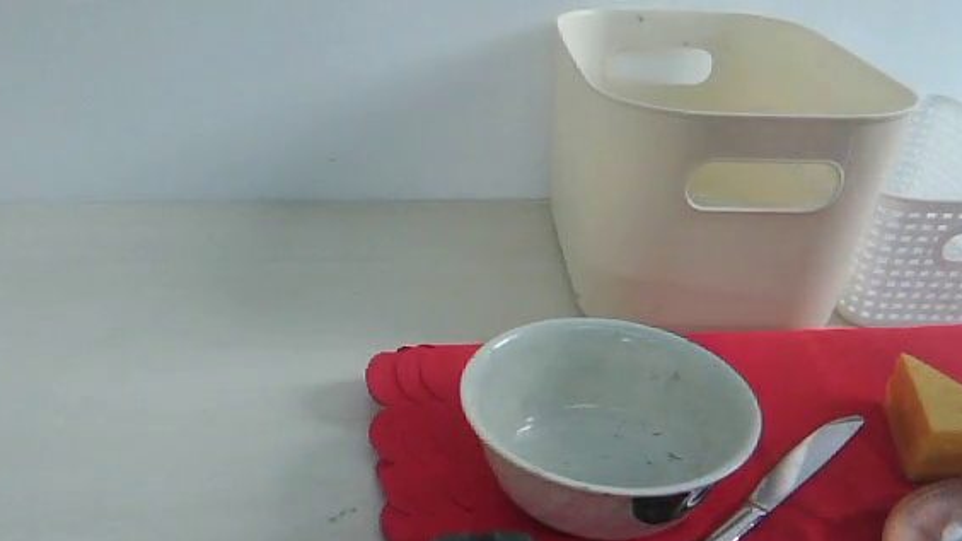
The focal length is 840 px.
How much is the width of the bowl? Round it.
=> 4 in
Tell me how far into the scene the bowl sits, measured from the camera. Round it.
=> 16 in
